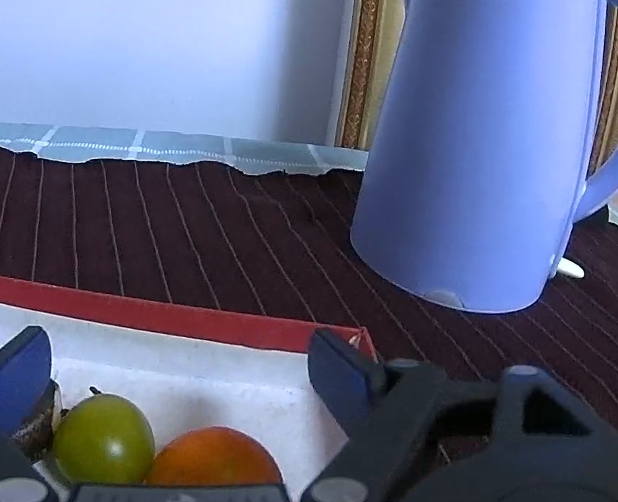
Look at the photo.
* **less depth (the orange-red round fruit at (215,458) vs the tall lilac electric kettle at (484,119)):** orange-red round fruit
* **the green tomato-like fruit at (103,437) depth estimate (millimeters):** 153
* **the spot at (137,62) observed depth (millimeters):** 716
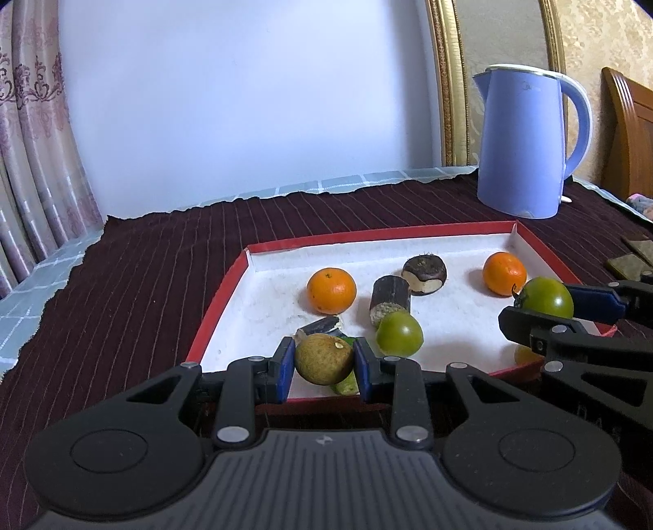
* **less depth (the tan-brown round fruit at (323,358) vs the light green tomato at (399,333)):** tan-brown round fruit
* **the spot at (186,200) depth estimate (millimeters):** 927
* **the spot at (475,446) observed depth (millimeters):** 51
